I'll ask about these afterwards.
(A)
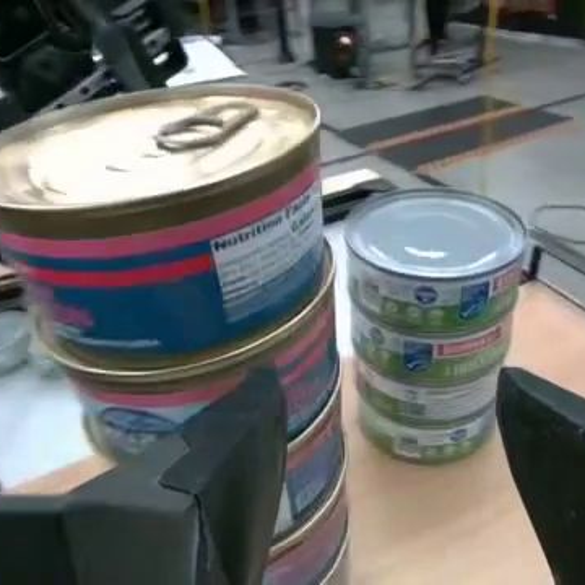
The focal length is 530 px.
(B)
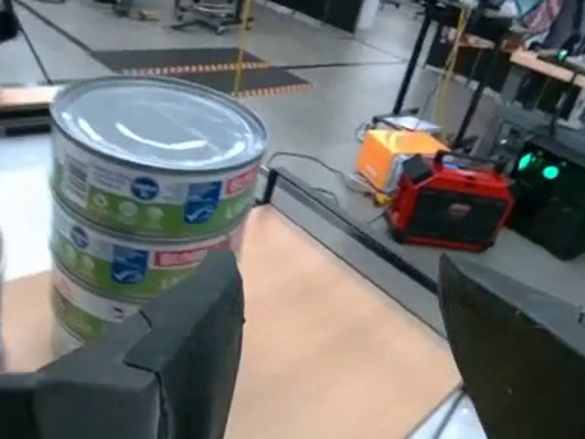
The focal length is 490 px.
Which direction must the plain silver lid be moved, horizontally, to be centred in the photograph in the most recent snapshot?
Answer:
Right.
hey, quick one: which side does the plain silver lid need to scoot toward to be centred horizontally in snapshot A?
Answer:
Left.
